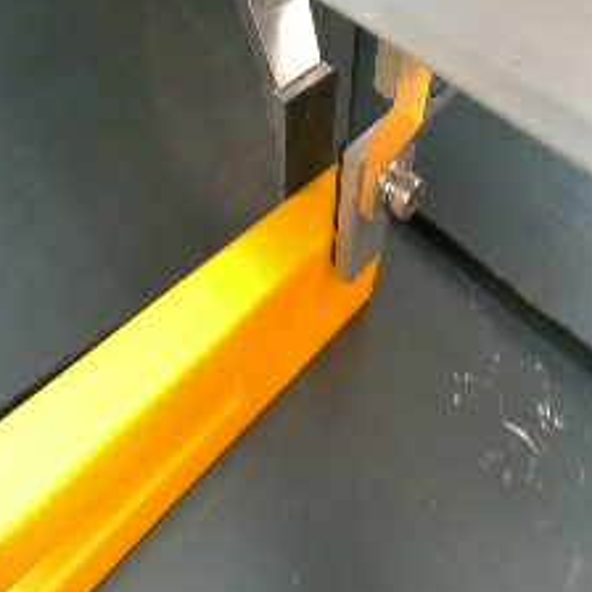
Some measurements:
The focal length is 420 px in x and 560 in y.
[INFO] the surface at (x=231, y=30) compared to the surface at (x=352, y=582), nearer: the surface at (x=352, y=582)
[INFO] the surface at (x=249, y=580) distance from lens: 12.9 centimetres
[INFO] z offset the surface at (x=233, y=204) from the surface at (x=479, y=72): 12.9 centimetres
